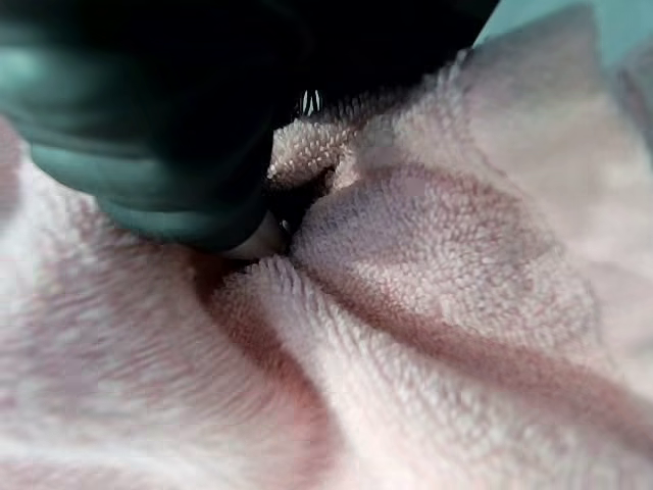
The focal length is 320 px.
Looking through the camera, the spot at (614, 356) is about 0.09 meters away.
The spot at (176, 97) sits 0.06 meters from the camera.
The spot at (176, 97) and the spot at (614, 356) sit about 0.13 meters from each other.
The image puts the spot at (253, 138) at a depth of 0.08 meters.
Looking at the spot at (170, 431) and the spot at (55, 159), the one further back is the spot at (170, 431).
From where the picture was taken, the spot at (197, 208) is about 0.08 meters away.
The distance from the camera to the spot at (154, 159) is 0.07 meters.
